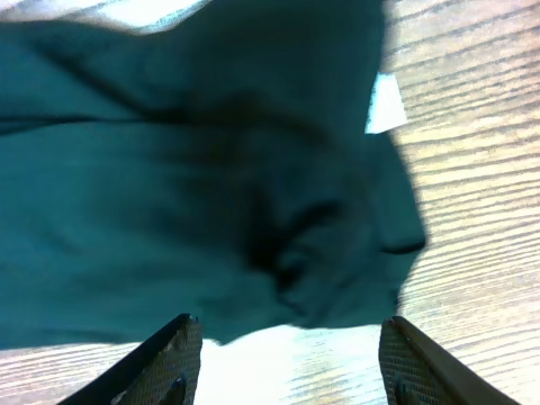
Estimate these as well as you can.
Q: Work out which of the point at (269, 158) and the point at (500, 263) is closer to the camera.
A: the point at (269, 158)
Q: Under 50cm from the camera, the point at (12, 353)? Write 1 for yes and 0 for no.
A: 1
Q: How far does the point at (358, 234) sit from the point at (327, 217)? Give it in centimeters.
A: roughly 2.1cm
